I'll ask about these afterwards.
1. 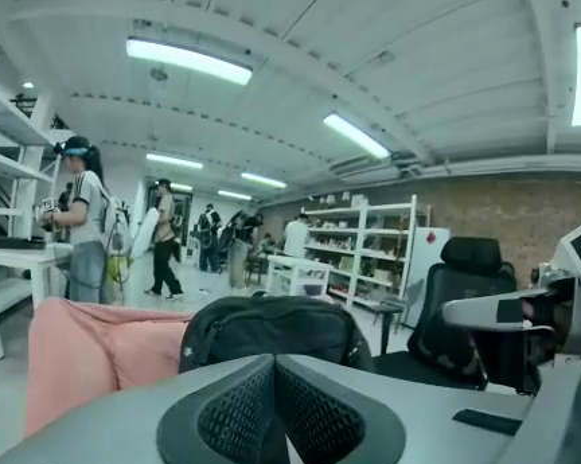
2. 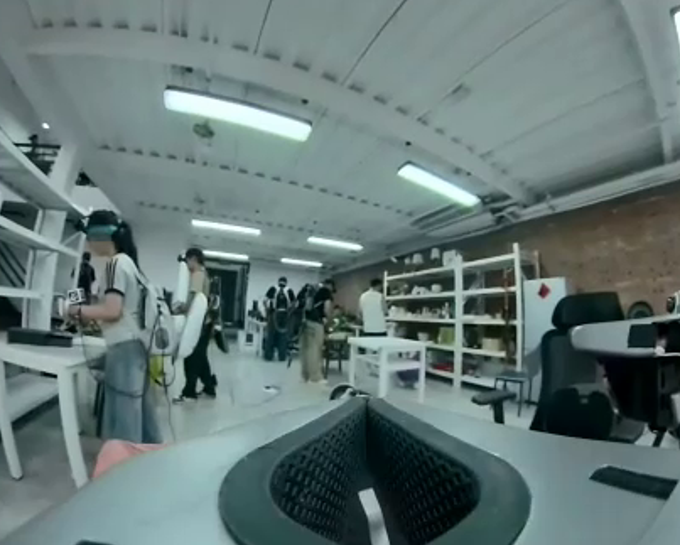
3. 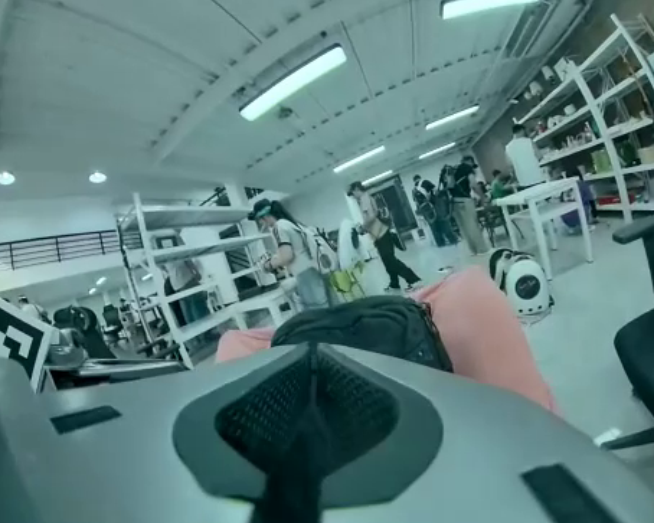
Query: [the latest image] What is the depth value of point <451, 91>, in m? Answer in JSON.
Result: {"answer_m": 2.95}
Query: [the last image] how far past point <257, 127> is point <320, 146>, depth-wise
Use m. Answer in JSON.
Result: {"answer_m": 1.23}
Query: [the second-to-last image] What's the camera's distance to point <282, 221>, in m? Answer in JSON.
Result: {"answer_m": 5.01}
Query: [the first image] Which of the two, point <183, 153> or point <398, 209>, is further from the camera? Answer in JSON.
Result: {"answer": "point <183, 153>"}
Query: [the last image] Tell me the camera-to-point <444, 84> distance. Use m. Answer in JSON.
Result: {"answer_m": 2.69}
